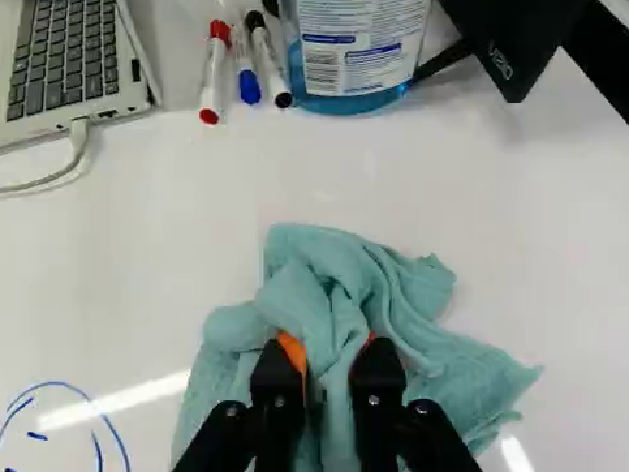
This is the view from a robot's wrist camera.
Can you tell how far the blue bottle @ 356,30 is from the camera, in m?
0.23 meters
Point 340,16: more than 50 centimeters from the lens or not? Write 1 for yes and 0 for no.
0
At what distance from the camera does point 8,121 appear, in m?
0.30 meters
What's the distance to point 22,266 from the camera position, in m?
0.24 meters
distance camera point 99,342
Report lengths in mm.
212 millimeters
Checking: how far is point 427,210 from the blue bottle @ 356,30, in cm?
14 centimeters
